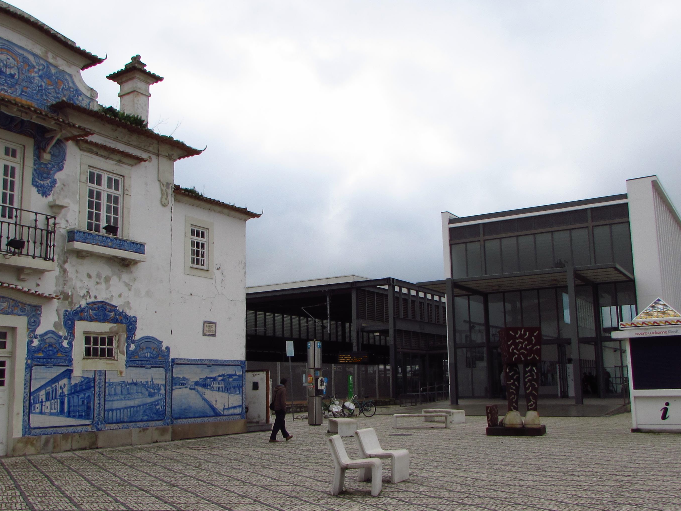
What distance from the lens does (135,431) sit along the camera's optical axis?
15682 millimetres

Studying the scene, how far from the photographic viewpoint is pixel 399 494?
876 cm

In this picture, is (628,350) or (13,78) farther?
(628,350)

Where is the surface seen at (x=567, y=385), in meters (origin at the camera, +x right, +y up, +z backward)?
(10.71, -6.15, -31.87)

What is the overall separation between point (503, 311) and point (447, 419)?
573 inches

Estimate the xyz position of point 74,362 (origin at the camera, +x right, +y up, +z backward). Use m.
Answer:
(-5.89, -2.37, -14.51)

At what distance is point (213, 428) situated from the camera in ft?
59.1

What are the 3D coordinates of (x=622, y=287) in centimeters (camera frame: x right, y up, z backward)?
(1347, -154, -3246)

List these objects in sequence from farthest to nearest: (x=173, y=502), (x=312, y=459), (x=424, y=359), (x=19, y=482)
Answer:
(x=424, y=359) → (x=312, y=459) → (x=19, y=482) → (x=173, y=502)

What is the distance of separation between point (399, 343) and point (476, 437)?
2230 cm

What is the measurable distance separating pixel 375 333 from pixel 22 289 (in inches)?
1436

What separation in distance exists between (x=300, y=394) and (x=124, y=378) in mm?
16864

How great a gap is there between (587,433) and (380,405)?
17783 millimetres

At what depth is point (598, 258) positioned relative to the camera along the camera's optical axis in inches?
1307

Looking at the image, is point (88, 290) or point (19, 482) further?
point (88, 290)

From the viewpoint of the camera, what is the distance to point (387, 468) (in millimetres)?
9963

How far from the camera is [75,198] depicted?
591 inches

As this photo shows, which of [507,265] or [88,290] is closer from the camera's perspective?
[88,290]

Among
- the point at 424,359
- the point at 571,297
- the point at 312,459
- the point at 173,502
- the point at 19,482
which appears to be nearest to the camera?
the point at 173,502

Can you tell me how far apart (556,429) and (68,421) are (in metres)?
13.2

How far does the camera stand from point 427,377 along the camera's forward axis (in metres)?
42.2

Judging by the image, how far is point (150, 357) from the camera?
646 inches

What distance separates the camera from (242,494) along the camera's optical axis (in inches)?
345
